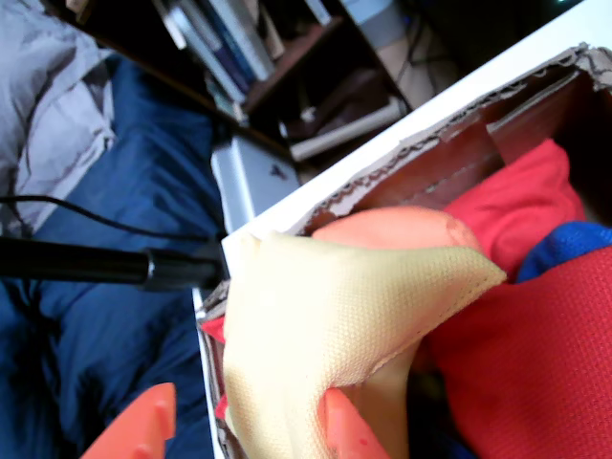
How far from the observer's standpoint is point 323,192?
0.225 metres

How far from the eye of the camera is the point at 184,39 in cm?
49.8

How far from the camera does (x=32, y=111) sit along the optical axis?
2.181ft

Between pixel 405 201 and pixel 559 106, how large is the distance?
0.210ft

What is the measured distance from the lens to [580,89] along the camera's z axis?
9.5 centimetres

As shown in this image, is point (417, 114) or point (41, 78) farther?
point (41, 78)

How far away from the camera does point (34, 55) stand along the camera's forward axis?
2.015 feet

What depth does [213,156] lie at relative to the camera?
67.2 cm

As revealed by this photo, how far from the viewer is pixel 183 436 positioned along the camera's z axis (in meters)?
0.379

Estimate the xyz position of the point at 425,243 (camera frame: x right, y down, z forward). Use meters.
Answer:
(0.044, 0.003, 0.120)

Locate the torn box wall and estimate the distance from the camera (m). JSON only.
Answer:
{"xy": [430, 158], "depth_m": 0.123}

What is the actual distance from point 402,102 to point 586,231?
63.2cm

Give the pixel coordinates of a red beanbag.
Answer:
(535,363)

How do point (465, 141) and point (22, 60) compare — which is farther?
point (22, 60)

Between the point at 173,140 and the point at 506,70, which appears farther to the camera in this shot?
the point at 173,140

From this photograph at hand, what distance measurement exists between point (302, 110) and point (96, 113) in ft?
1.319

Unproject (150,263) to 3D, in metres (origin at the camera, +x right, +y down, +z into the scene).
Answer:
(-0.110, 0.021, 0.240)

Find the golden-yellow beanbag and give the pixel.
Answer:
(335, 326)

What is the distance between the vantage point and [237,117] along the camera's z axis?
0.628m

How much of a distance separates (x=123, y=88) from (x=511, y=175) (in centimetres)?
72.2
